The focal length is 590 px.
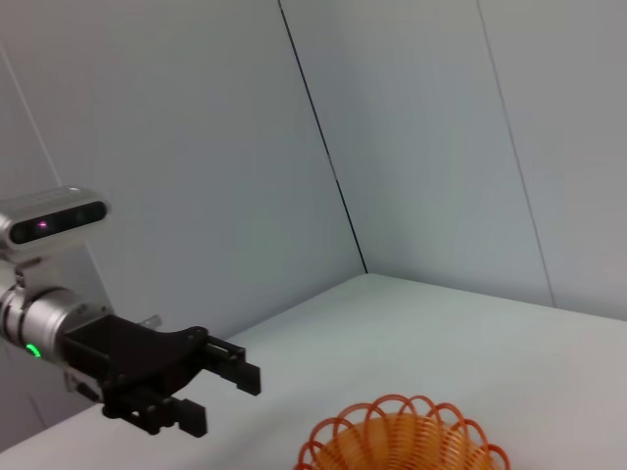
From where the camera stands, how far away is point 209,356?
0.436 meters

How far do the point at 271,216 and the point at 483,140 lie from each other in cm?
38.4

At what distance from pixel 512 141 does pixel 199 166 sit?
0.460 meters

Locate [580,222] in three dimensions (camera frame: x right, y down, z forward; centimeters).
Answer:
(26.4, -1.4, 60.4)

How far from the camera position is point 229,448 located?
1.908 feet

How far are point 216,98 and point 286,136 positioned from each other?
0.415 feet

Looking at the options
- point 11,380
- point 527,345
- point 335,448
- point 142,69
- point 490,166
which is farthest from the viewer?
point 11,380

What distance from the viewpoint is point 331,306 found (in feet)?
2.918

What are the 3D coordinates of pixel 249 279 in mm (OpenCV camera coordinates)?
(-111, 68, 935)

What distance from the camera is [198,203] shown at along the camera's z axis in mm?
890

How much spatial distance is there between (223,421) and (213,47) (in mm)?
549

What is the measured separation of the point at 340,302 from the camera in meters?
0.896

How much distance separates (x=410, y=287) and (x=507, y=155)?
272 mm

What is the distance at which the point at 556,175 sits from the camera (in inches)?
23.94

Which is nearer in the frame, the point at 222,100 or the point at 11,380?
the point at 222,100

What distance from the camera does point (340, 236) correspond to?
1.006 m

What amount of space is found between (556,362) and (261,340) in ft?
1.411

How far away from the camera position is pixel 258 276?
3.089 ft

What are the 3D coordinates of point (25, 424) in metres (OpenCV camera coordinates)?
(-0.534, 0.342, 1.090)

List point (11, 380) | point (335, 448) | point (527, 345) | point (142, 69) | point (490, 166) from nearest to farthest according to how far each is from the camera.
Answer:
point (335, 448) < point (527, 345) < point (490, 166) < point (142, 69) < point (11, 380)

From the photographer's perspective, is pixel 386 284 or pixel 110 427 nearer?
pixel 110 427

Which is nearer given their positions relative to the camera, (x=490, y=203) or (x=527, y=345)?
(x=527, y=345)

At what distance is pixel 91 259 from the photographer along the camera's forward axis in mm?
827
